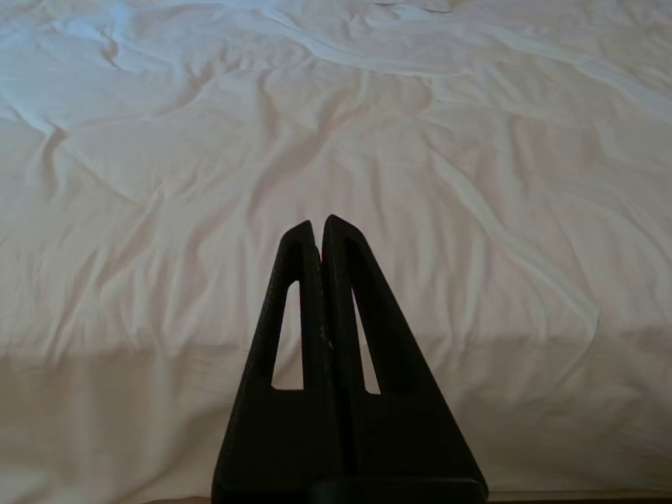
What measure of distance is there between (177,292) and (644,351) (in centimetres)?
37.2

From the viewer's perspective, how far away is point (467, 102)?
621 millimetres

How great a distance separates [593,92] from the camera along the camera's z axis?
0.646 metres

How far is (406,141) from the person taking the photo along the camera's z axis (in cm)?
54.8

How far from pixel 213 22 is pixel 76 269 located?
0.567 metres

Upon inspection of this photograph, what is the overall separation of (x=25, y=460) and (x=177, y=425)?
17.8 centimetres

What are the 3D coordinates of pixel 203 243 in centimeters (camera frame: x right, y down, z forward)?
(-11.5, -0.8, 42.1)

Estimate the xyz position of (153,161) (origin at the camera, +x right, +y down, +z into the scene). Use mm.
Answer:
(-191, -95, 502)

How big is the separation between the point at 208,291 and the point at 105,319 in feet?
0.281

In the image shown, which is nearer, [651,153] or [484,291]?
[484,291]

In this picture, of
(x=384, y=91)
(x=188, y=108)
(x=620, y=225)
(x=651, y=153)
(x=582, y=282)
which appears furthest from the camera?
(x=384, y=91)

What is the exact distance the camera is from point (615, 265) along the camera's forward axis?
0.434m

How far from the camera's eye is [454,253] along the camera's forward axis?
43.2 centimetres

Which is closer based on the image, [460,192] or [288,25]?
[460,192]

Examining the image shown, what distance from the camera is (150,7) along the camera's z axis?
85.2 centimetres

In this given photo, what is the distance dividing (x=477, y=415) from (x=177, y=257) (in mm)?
287

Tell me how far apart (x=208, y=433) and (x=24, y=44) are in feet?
2.256

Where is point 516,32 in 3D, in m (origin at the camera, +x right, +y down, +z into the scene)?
(0.270, -0.332, 0.790)

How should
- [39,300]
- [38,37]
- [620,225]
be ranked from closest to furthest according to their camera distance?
[39,300]
[620,225]
[38,37]

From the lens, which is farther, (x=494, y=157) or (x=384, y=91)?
(x=384, y=91)

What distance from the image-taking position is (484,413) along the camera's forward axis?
1.420 ft

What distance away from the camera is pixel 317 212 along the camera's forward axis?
17.62 inches

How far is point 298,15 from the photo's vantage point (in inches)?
32.86
